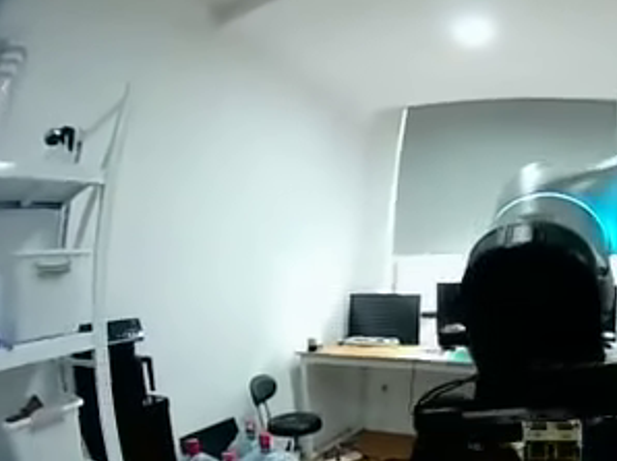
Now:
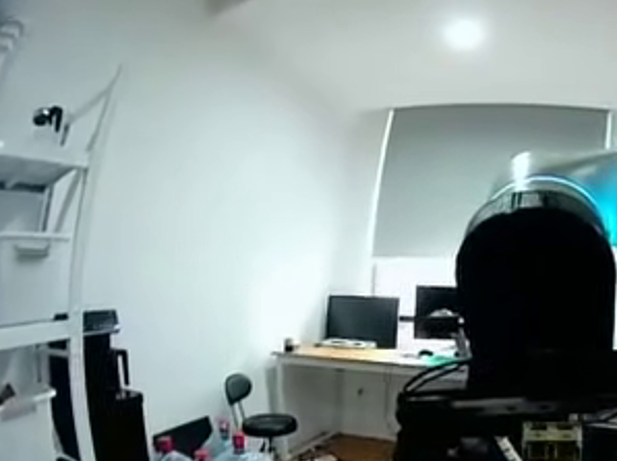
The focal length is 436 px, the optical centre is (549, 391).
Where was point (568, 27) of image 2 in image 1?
[576, 22]
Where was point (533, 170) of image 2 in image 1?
[538, 184]
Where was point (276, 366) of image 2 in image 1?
[300, 366]
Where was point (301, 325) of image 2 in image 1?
[323, 324]
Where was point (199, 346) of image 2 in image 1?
[223, 349]
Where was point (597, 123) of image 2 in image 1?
[610, 114]
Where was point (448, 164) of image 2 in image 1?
[464, 161]
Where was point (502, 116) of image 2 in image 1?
[515, 112]
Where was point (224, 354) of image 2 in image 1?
[249, 355]
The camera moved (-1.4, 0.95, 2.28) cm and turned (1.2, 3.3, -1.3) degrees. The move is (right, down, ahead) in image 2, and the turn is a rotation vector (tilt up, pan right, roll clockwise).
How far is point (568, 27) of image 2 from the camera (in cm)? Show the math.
Same point in image 1: (576, 22)
Lens distortion: too large to triangulate
Estimated depth ≈ 167.4 cm
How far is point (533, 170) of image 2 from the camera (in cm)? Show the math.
Same point in image 1: (538, 184)
Lens distortion: too large to triangulate
Estimated depth ≈ 32.1 cm
